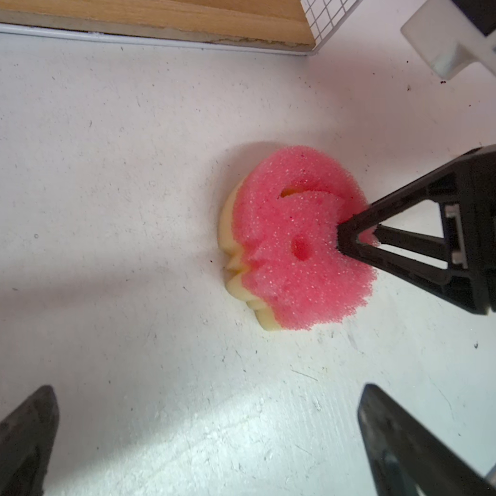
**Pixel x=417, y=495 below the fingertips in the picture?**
Yes.

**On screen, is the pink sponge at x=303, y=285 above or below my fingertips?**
In the photo, the pink sponge at x=303, y=285 is above the fingertips.

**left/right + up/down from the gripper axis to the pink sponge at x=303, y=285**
Go 5.6cm to the right and 2.0cm down.

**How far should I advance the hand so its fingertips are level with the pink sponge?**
Approximately 8.2cm.

